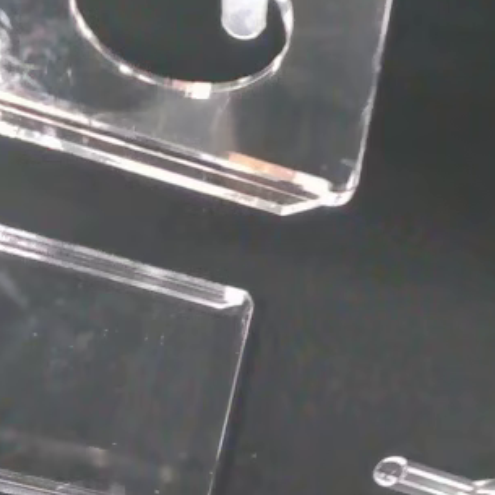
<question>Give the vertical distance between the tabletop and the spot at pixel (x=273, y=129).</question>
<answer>Measured up from the tabletop, the spot at pixel (x=273, y=129) is at 18.2 cm.</answer>
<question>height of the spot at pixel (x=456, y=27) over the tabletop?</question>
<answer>Measured up from the tabletop, the spot at pixel (x=456, y=27) is at 0.0 cm.</answer>
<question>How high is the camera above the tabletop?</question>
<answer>The camera is 33.7 cm above the tabletop.</answer>
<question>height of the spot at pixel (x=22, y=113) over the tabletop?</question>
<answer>Measured up from the tabletop, the spot at pixel (x=22, y=113) is at 18.0 cm.</answer>
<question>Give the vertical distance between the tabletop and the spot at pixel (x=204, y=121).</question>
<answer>Relative to the tabletop, the height of the spot at pixel (x=204, y=121) is 18.2 cm.</answer>
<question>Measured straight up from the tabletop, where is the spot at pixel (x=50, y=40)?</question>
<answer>Measured up from the tabletop, the spot at pixel (x=50, y=40) is at 18.1 cm.</answer>
